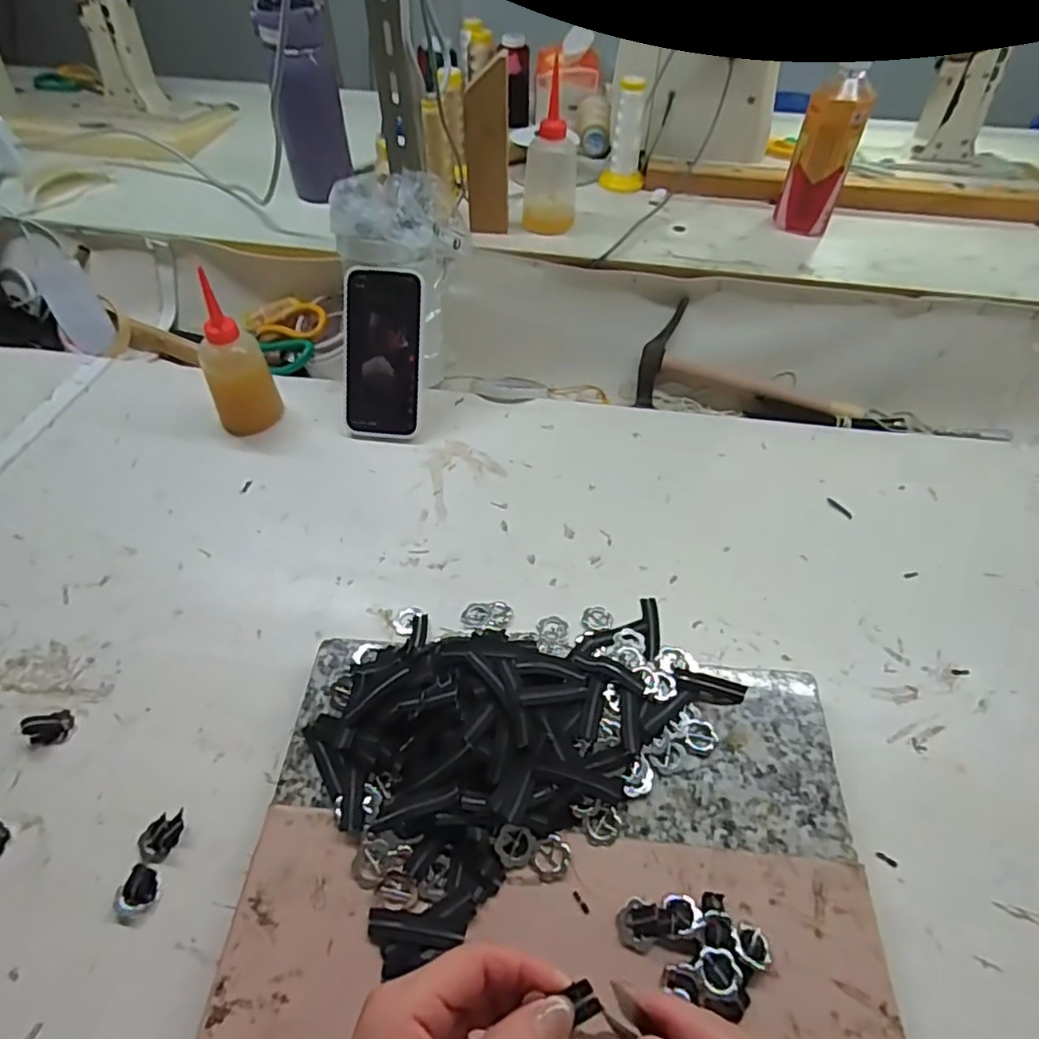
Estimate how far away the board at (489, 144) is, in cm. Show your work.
Opposite edges: (497, 53), (496, 235)
True span across the view ≈ 20.1 cm
Span in pixels = √((497 - 496)² + (235 - 53)²) = 182 px
Focal length ≈ 640 px
Distance = focal length · true span / span in pixels = 640 · 20.1 / 182 = 70.7 cm
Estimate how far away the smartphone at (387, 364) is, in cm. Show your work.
Opposite edges: (383, 268), (383, 439)
True span across the view ≈ 17.6 cm
Span in pixels = 439 - 268 = 171 px
Distance = focal length · true span / span in pixels = 640 · 17.6 / 171 = 65.9 cm
